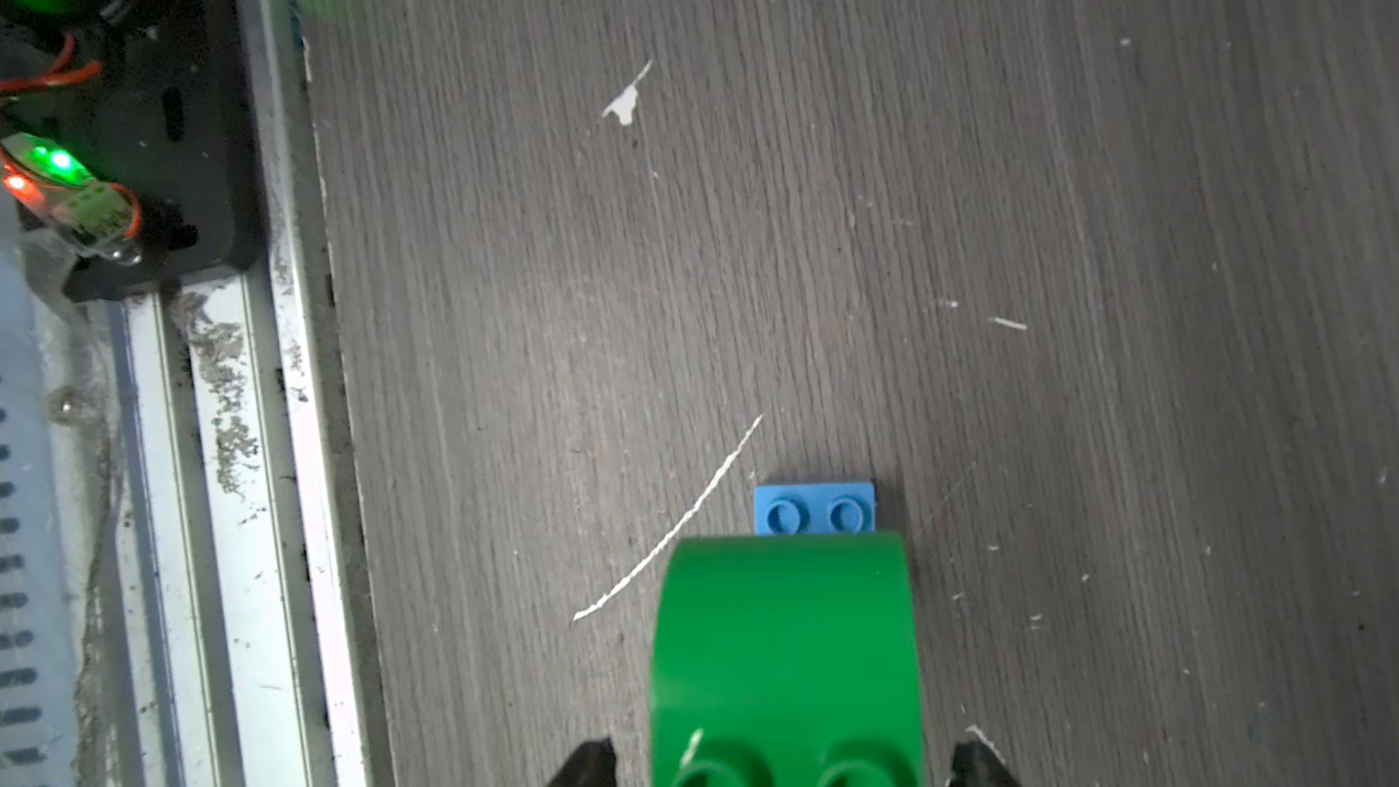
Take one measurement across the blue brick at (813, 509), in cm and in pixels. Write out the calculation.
Actual size: about 3.1 cm
Edges: (755, 511), (875, 507)
Size in pixels = sqrt((875 - 755)^2 + (511 - 507)^2) = 120 px
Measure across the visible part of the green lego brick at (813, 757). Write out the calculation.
Actual size: about 3.1 cm
Edges: (652, 761), (922, 755)
Size in pixels = sqrt((922 - 652)^2 + (761 - 755)^2) = 270 px
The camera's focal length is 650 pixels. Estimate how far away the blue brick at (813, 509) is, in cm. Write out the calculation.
Depth = focal length * actual size / size in pixels = 650 * 3.1 / 120 = 16.8 cm
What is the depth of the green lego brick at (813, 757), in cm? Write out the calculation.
Depth = focal length * actual size / size in pixels = 650 * 3.1 / 270 = 7.5 cm
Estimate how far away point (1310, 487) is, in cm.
17.8
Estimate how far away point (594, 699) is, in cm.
19.4
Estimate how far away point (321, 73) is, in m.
0.206
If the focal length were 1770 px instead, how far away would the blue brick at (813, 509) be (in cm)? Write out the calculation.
Depth = focal length * actual size / size in pixels = 1770 * 3.1 / 120 = 45.7 cm
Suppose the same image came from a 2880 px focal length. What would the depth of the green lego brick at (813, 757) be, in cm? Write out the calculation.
Depth = focal length * actual size / size in pixels = 2880 * 3.1 / 270 = 33.1 cm
